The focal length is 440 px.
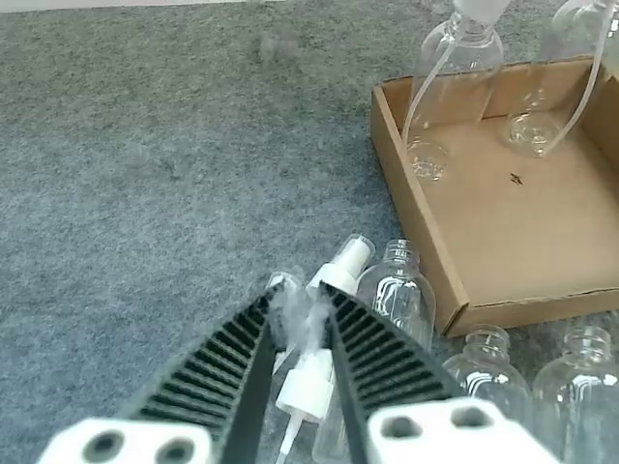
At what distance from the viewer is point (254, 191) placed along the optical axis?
0.28 meters

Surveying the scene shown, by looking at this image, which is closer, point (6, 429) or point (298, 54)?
point (6, 429)

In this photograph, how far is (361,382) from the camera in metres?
0.09

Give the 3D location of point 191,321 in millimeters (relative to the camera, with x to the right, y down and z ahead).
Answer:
(-63, 48, 232)

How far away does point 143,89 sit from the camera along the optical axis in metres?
0.33

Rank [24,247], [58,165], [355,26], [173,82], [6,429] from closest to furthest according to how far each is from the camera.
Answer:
[6,429] < [24,247] < [58,165] < [173,82] < [355,26]

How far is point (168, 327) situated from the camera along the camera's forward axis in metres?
0.23

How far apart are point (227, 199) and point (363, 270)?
0.321 ft

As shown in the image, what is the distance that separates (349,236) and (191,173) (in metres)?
0.11

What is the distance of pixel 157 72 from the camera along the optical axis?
1.125ft

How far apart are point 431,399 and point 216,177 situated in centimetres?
22.7

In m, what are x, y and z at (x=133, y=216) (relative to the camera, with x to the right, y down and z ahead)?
(-0.108, -0.009, 0.270)

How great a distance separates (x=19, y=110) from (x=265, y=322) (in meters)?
0.31

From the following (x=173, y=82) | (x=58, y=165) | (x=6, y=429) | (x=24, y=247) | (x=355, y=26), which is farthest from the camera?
(x=355, y=26)

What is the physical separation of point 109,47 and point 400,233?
285mm

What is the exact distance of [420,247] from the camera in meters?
0.23

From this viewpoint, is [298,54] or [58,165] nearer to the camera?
[58,165]

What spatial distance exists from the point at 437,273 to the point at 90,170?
22.9 cm

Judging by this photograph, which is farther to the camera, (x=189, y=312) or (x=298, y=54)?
(x=298, y=54)

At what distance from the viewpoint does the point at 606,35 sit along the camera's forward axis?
8.90 inches

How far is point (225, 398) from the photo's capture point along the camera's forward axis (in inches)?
3.50

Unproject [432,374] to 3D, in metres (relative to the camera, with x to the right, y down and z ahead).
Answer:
(0.025, 0.029, 0.090)

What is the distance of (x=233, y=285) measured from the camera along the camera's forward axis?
0.24 metres
